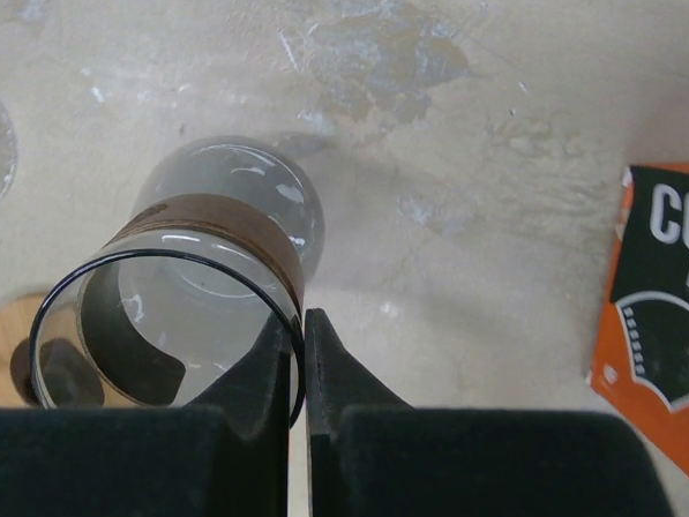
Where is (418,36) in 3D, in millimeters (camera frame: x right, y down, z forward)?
(37, -114, 263)

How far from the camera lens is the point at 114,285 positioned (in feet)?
0.52

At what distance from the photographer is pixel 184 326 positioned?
6.59 inches

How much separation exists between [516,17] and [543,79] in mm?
33

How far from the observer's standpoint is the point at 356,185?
28.7cm

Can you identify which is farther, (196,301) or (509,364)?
(509,364)

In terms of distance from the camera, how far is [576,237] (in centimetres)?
28.9

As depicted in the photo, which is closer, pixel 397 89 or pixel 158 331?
pixel 158 331

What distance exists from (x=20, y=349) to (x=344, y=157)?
0.819 feet

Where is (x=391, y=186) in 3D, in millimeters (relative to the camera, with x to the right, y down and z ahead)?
(26, -40, 286)

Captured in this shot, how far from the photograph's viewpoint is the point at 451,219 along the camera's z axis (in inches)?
11.40

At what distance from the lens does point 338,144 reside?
0.921 feet

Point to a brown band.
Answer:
(234, 219)

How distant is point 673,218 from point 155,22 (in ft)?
0.92

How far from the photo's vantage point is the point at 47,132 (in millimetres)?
286

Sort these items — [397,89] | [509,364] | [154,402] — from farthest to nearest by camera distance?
[509,364], [397,89], [154,402]

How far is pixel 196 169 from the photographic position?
28.6 cm

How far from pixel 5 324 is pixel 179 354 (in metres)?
0.23
